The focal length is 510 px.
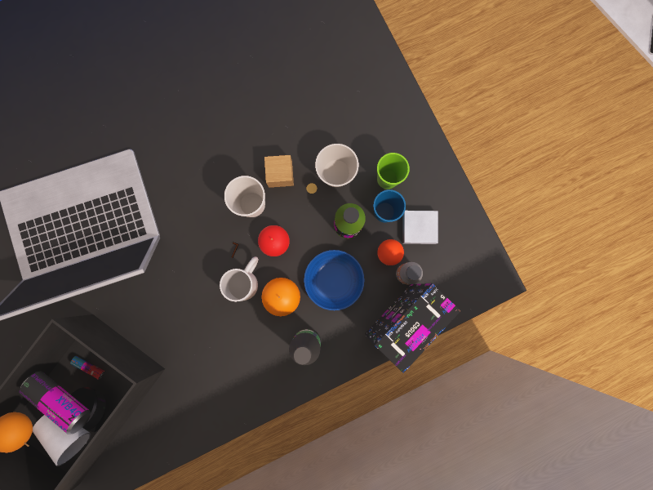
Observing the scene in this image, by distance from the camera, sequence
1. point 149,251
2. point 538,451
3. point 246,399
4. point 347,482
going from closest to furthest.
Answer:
point 538,451 → point 149,251 → point 246,399 → point 347,482

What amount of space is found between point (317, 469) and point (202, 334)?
566mm

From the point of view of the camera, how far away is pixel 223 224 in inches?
45.13

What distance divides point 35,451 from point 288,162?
816 millimetres

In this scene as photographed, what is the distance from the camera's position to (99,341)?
1014 mm

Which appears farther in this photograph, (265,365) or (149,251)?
(265,365)

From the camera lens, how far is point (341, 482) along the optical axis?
124.2 centimetres

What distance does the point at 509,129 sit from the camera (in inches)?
71.05

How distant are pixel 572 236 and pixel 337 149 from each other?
107.8 centimetres

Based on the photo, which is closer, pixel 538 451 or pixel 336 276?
pixel 538 451

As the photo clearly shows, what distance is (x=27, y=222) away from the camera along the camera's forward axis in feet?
3.719

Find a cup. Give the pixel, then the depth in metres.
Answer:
[59,440], 0.963 metres

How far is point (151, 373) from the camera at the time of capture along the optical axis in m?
1.042

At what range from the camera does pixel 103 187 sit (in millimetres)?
1141

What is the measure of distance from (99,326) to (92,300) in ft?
0.242

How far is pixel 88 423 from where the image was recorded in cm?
103.2

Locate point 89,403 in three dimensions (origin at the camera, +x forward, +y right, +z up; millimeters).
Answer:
(1044, -481, -322)

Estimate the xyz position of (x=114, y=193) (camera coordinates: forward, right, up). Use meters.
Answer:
(1.139, -0.469, 0.115)

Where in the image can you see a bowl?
(334, 280)
